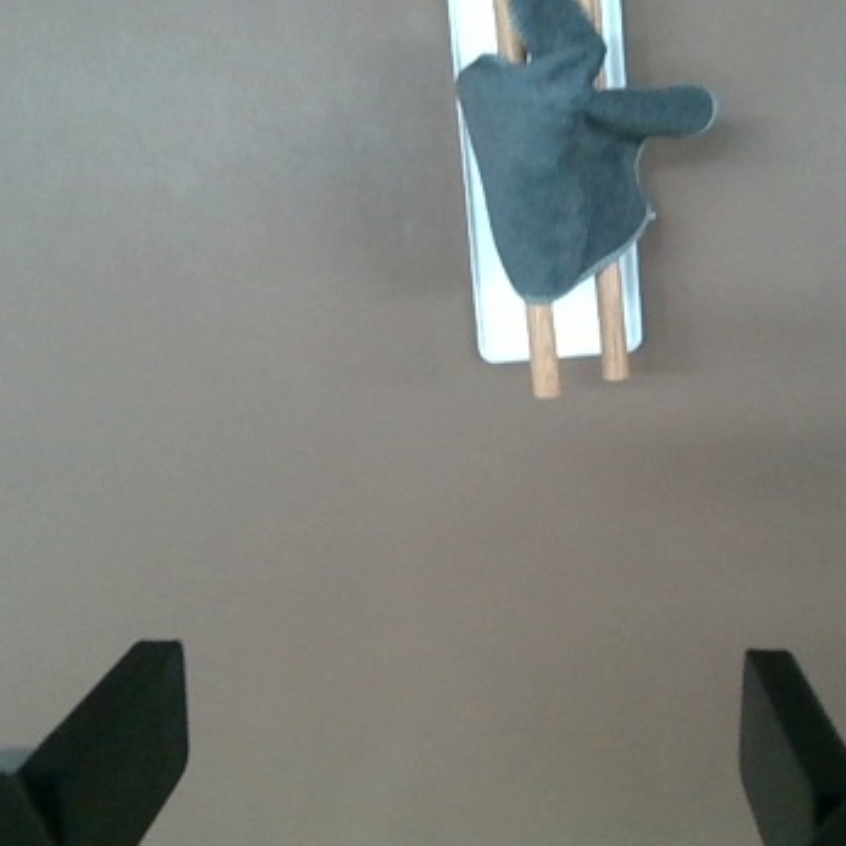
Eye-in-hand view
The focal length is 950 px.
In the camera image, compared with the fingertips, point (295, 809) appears lower.
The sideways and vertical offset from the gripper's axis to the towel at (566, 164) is 2.8 cm to the right and 12.0 cm up.
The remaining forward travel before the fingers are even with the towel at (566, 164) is 27.9 cm.
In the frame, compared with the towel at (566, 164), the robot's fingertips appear lower.
